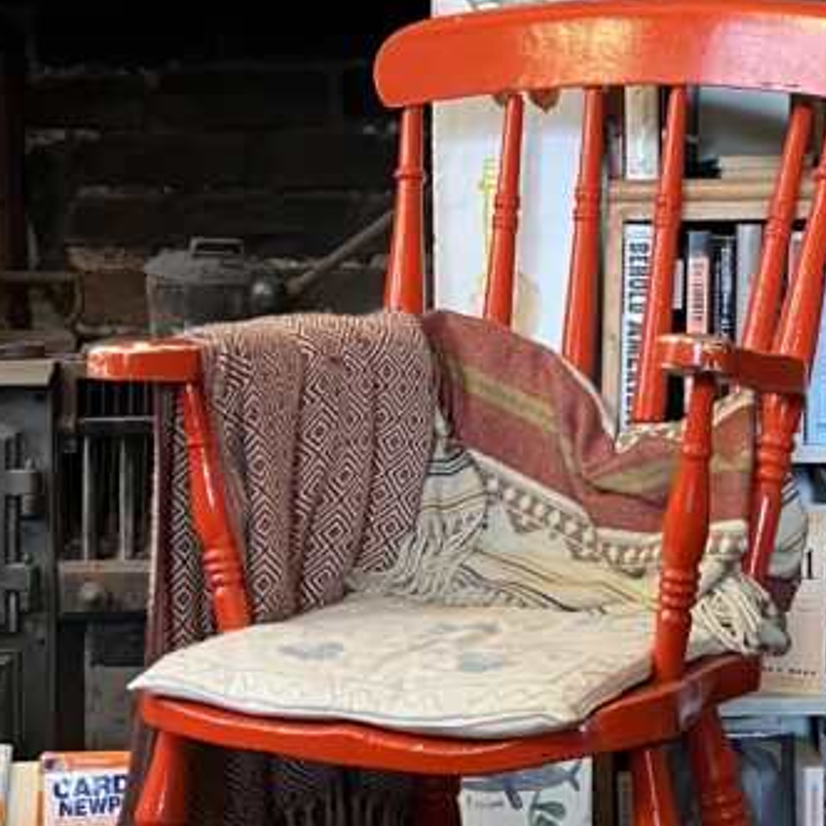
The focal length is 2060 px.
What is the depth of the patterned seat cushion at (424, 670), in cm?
150.9
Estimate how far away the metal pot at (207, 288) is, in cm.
244.5
